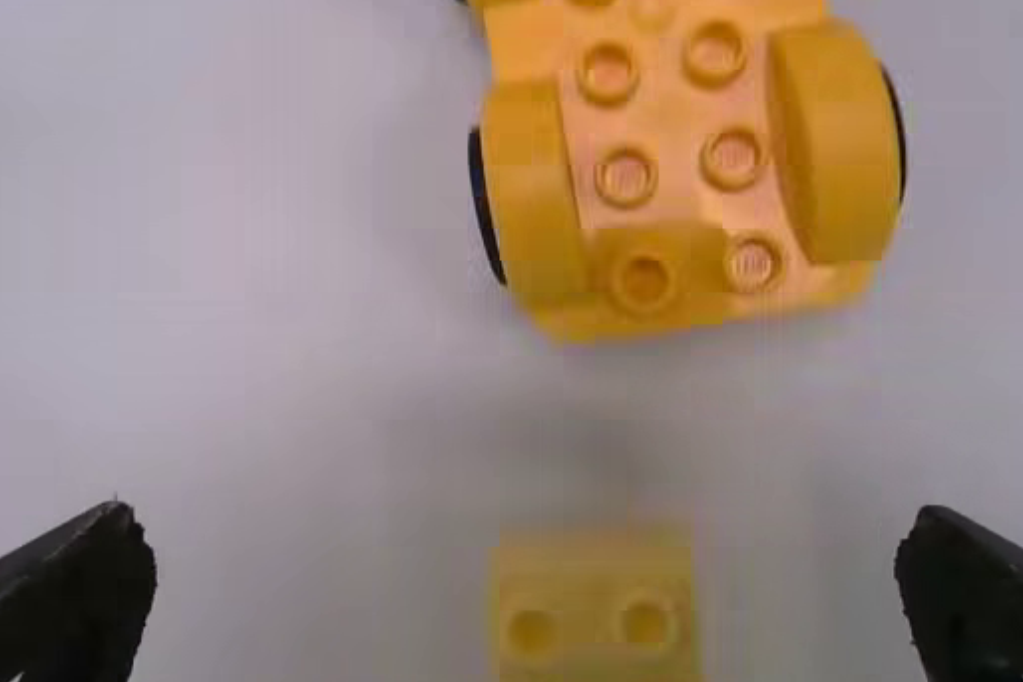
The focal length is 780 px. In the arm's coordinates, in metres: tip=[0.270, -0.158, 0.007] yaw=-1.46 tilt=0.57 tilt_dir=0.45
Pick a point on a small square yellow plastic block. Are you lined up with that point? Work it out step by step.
Small square yellow plastic block: at (594, 629)
Spot straight below the gripper: (571, 483)
Gap right in the picture ≈ 0.006 m
Gap up in the picture ≈ -0.017 m
Picture right, in the arm's axes = (cos(yaw), sin(yaw)) = (cos(-1.46), sin(-1.46)) = (0.111, -0.994)
Picture up, in the arm's axes = (-sin(yaw), cos(yaw)) = (0.994, 0.111)
Move = gap right × picture right + gap up × picture up = 0.006 × (0.111, -0.994) + (-0.017) × (0.994, 0.111) = (-0.016, -0.008) m
Goal = tip + move = (0.270, -0.158) + (-0.016, -0.008) = (0.254, -0.166) m
Length of the move = √((-0.016)² + (-0.008)²) = 0.018 m
Lined up (within 0.02 m)? 0.018 < 0.02, so yes
